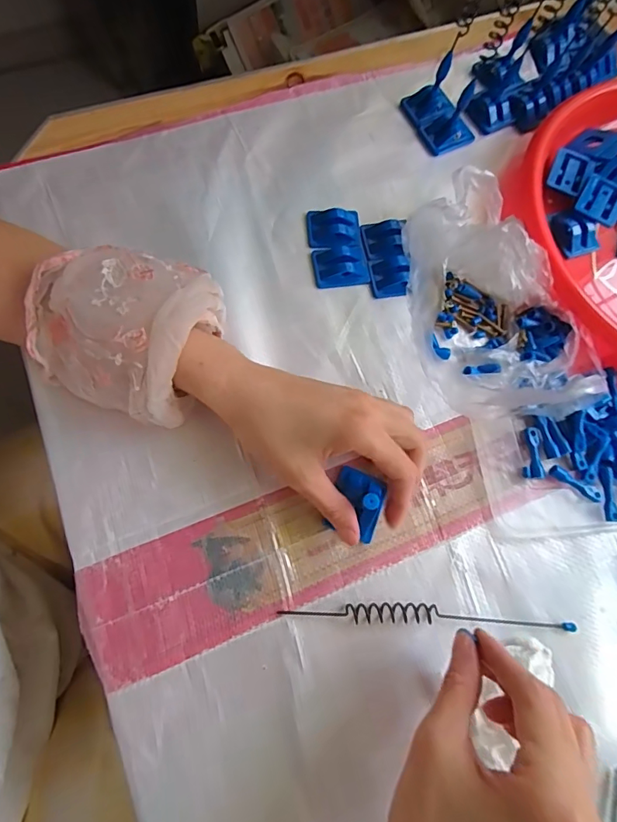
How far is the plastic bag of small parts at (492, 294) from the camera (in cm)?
35.5
